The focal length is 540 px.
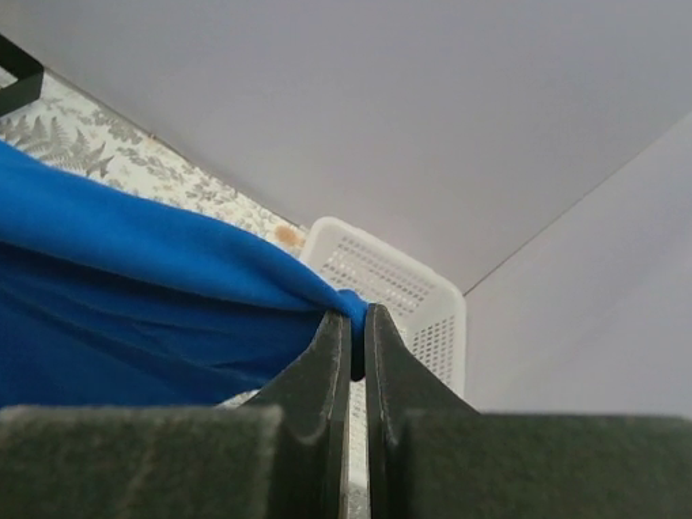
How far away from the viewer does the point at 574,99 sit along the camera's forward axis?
65.7 centimetres

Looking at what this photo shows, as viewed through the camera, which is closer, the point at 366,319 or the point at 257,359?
the point at 366,319

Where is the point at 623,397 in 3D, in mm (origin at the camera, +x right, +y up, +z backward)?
(252, -125, -475)

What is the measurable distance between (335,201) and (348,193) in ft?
0.095

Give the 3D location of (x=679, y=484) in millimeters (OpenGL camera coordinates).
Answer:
(20, -13, -31)

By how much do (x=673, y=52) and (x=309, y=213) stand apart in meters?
0.554

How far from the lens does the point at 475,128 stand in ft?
2.357

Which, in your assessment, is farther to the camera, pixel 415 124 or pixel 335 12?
pixel 415 124

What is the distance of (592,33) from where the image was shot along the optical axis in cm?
60.4

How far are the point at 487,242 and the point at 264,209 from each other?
0.360 m

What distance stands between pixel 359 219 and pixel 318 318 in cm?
72.7

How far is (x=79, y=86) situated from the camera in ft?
2.750

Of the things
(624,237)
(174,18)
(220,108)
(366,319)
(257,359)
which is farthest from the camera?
(220,108)

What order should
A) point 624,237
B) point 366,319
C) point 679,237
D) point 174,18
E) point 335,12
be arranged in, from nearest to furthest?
point 366,319 → point 679,237 → point 624,237 → point 335,12 → point 174,18

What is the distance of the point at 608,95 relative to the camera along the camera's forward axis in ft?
2.102

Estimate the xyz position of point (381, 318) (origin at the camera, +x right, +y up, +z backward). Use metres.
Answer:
(0.009, -0.014, -0.130)

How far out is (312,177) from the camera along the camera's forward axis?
2.759 feet

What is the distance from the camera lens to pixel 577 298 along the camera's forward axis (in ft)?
2.029

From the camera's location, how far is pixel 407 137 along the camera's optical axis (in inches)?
29.77

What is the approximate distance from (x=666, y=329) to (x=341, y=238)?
44.3 cm

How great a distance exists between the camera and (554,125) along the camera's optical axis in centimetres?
68.5

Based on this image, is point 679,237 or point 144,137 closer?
point 679,237

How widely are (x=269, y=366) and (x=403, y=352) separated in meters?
0.063
